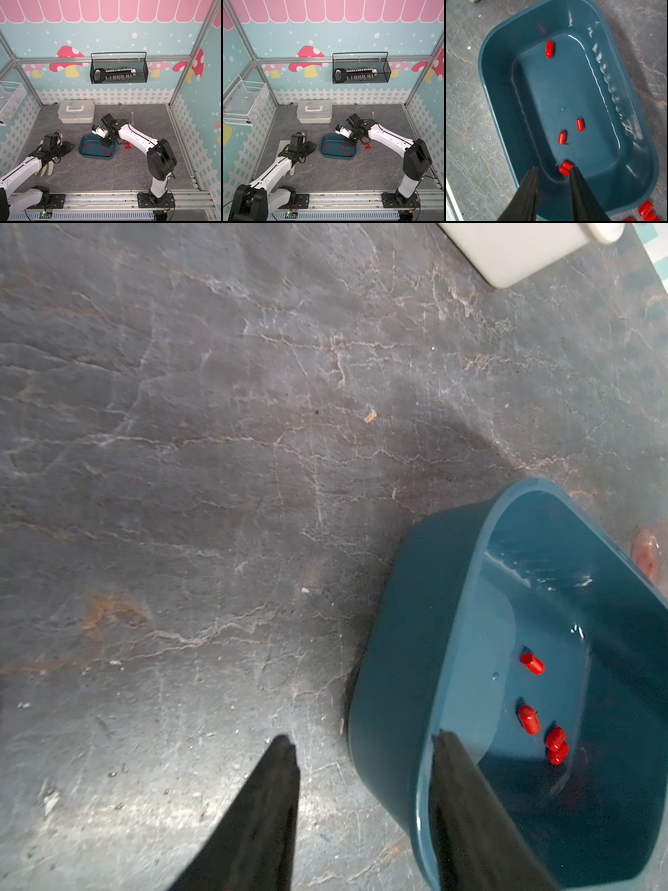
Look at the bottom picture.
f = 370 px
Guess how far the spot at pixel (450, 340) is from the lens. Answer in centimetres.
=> The spot at pixel (450, 340) sits about 21.9 cm away.
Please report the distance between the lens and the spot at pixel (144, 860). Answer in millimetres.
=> It's roughly 142 mm from the lens.
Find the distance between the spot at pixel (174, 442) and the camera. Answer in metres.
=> Looks like 0.144 m.
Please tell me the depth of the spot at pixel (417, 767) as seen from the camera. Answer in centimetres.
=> About 12.3 cm from the camera.
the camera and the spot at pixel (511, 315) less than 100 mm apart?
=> no
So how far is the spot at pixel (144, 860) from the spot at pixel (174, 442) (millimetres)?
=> About 143 mm, straight-line.
